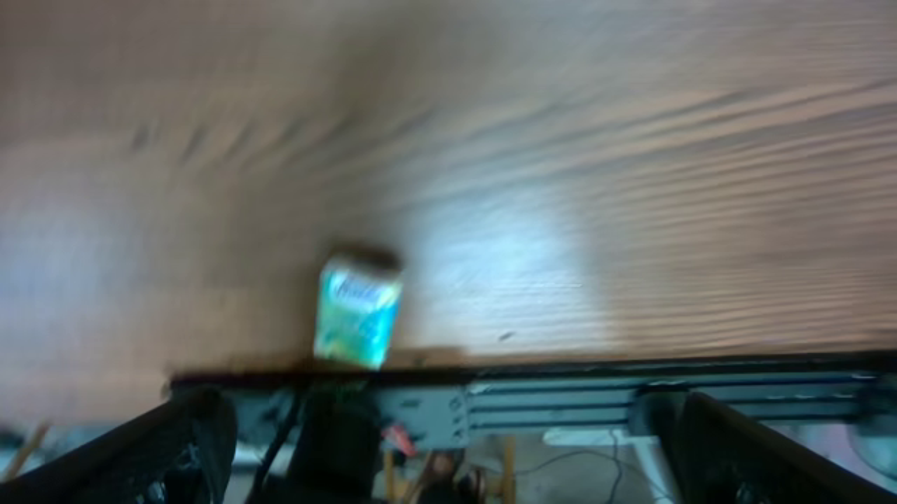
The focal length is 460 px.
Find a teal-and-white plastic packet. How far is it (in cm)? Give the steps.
Position in the image: (359, 296)
Endpoints: (318, 304), (394, 319)
Apparent size = √((394 - 318)² + (319 - 304)²) = 77 px
True size ≈ 5.4 cm
Distance from the camera = focal length × true size / apparent size = 460 × 5.4 / 77 = 32.3 cm
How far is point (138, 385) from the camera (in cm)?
39.8
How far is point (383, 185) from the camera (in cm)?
29.1
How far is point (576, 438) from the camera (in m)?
0.398
